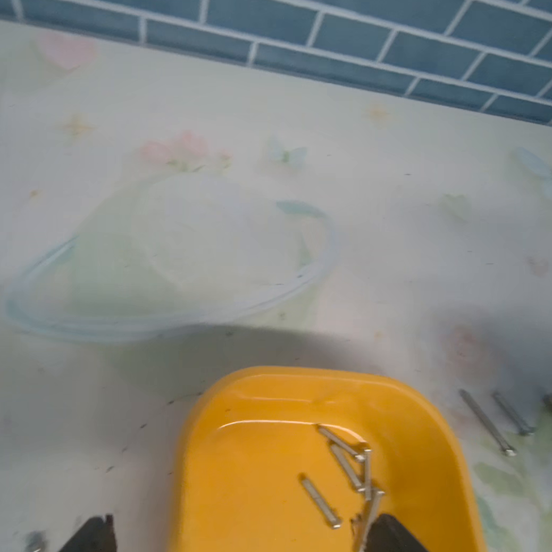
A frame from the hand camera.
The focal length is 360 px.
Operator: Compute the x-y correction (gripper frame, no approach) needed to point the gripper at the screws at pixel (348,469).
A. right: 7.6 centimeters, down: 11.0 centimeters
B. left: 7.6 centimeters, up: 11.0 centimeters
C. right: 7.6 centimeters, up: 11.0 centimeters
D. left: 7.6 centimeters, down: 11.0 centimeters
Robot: A
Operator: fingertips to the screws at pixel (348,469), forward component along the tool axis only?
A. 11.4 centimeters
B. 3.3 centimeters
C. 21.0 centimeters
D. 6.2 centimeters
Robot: A
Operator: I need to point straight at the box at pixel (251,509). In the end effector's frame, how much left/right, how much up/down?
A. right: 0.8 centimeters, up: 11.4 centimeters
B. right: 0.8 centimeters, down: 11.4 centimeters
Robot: B
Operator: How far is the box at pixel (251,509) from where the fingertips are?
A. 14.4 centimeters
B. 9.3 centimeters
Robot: A
